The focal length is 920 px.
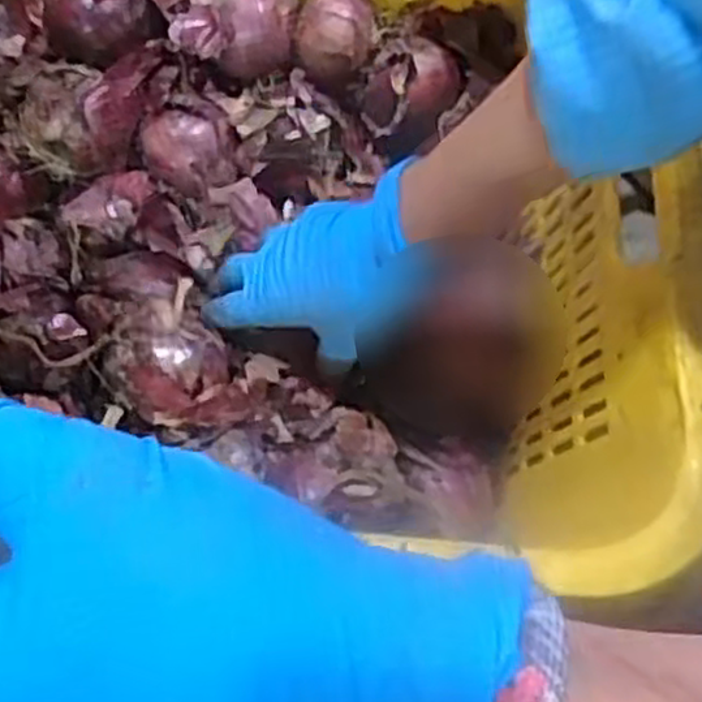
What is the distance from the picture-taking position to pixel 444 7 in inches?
25.95

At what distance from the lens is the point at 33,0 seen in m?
0.621

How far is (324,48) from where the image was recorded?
61.1 centimetres

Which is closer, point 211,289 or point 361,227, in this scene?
point 361,227

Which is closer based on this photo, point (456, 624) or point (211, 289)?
point (456, 624)

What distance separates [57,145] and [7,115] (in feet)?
0.184

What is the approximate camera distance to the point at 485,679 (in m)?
0.162

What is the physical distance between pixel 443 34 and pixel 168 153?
21.7 centimetres

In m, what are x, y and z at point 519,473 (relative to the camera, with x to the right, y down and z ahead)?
(0.100, 0.074, 0.603)

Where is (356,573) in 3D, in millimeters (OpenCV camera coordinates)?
(0, 39, 169)

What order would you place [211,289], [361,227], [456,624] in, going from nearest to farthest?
[456,624], [361,227], [211,289]

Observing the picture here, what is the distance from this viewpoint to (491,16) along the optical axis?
0.661 m

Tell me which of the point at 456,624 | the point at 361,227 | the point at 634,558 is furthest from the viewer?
the point at 361,227

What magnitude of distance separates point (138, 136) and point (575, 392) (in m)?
0.319

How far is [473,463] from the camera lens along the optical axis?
1.981 ft

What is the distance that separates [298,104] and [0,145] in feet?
0.672

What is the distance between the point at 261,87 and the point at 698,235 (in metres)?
0.310

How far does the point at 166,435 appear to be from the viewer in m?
0.530

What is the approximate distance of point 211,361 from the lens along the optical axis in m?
0.532

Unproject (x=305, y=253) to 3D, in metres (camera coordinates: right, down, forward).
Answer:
(-0.028, -0.056, 0.524)

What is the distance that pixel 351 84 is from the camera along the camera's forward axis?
659 millimetres

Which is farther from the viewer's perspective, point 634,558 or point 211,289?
point 211,289

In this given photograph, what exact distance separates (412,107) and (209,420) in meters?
0.274
